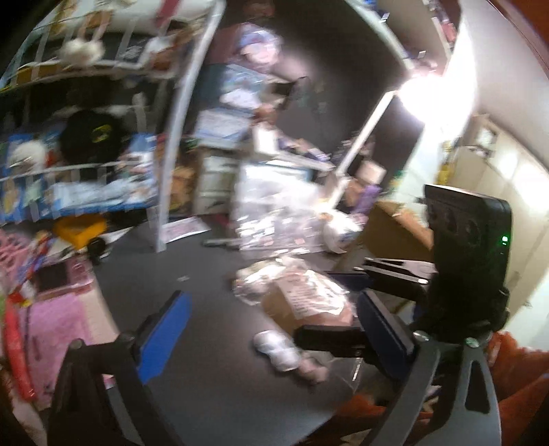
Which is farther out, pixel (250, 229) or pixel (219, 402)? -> I'd go with pixel (250, 229).
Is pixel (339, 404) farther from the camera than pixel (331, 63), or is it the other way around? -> Pixel (331, 63) is the farther one.
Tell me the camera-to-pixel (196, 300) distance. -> Depth: 25.7 cm.
